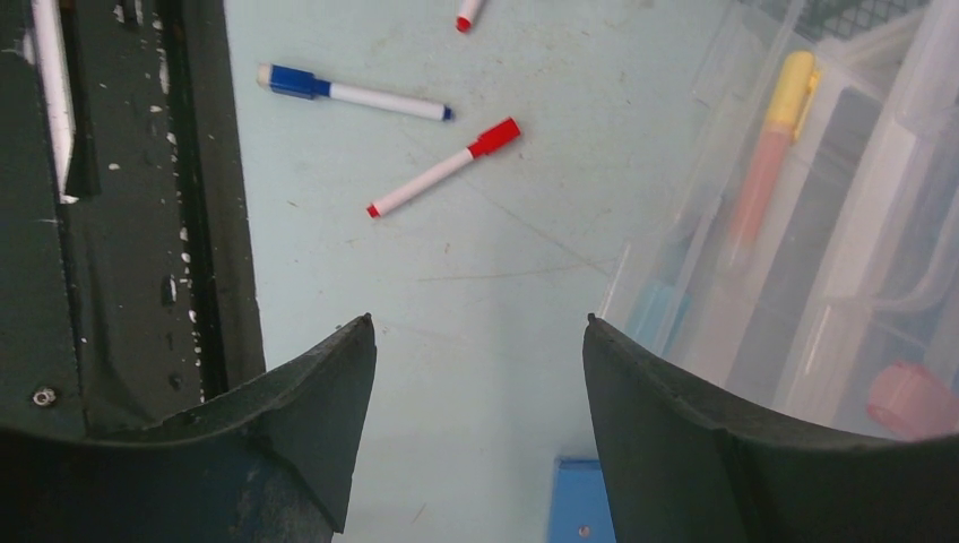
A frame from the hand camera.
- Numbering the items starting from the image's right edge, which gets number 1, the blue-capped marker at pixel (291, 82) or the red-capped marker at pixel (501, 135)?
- the red-capped marker
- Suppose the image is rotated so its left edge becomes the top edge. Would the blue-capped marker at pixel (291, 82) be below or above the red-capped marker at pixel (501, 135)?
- above
